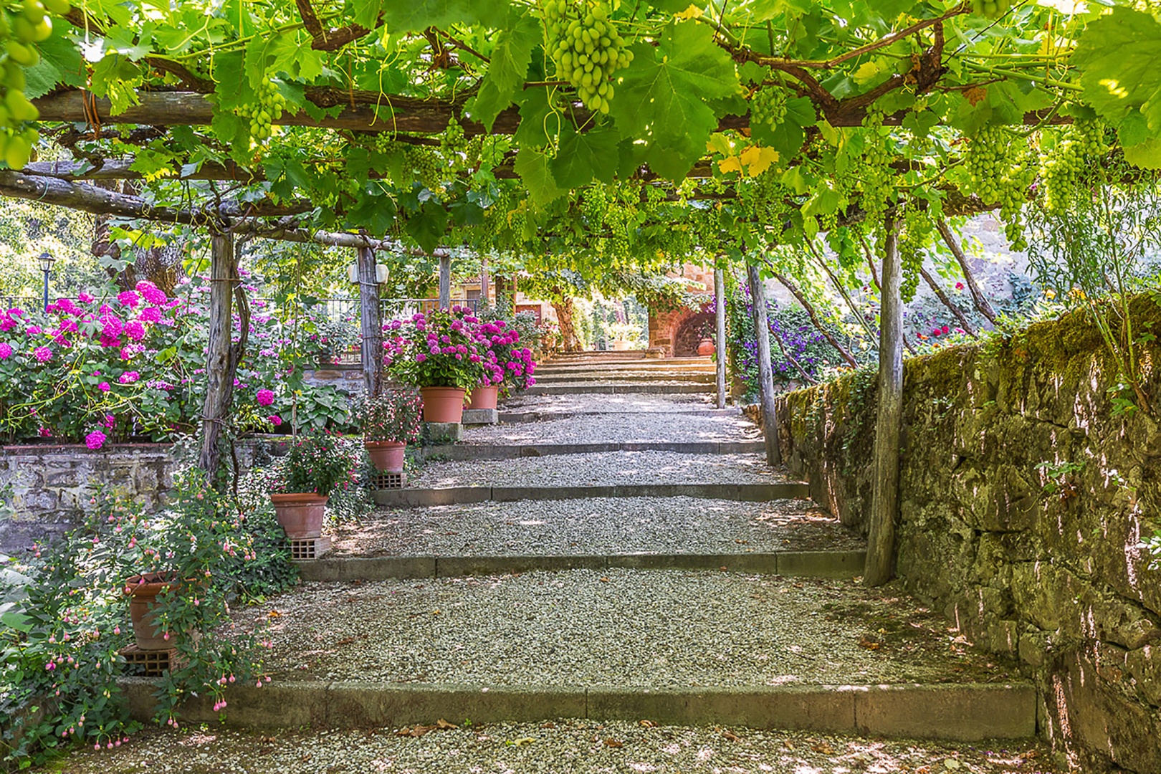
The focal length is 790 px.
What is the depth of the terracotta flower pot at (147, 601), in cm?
276.8
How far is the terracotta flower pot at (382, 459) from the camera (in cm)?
564.5
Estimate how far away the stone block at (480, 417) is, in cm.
834.4
